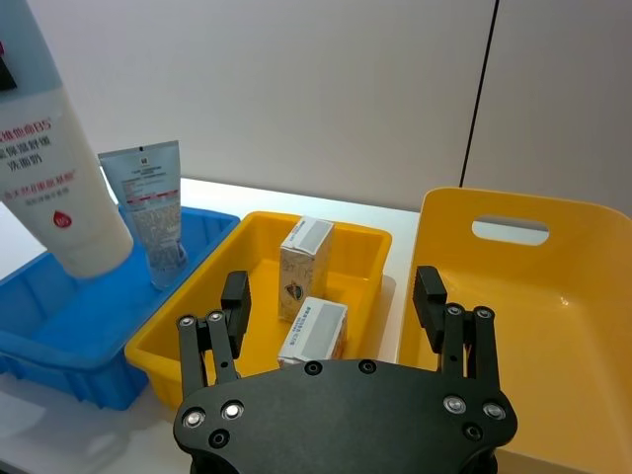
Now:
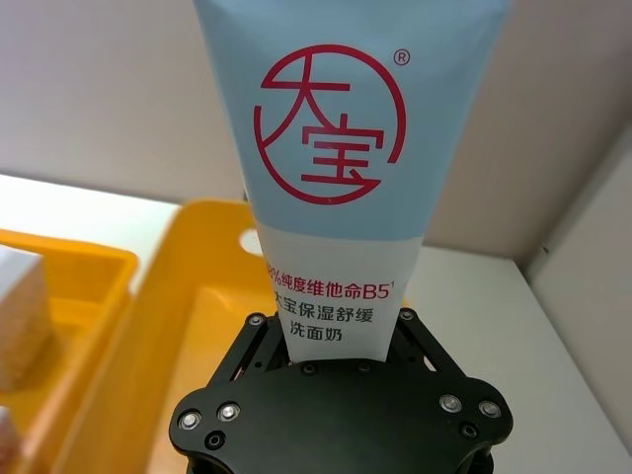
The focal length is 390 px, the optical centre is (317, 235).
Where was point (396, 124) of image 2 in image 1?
out of view
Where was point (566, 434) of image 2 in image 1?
out of view
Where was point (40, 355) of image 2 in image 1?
hidden
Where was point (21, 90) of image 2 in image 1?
[290, 128]
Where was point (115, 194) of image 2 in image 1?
[345, 204]
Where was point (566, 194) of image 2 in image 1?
out of view
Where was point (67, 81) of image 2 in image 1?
[323, 117]
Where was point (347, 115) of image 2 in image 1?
out of view
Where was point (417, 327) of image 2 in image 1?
on the gripper
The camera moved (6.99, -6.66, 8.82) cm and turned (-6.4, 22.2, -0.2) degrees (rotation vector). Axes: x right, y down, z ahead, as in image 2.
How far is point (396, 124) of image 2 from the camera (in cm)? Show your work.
Same point in image 1: out of view, so can't triangulate
Depth by eye ≈ 8.5 cm
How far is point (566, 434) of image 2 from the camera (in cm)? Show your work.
Same point in image 1: out of view, so can't triangulate
Depth by eye ≈ 34.8 cm
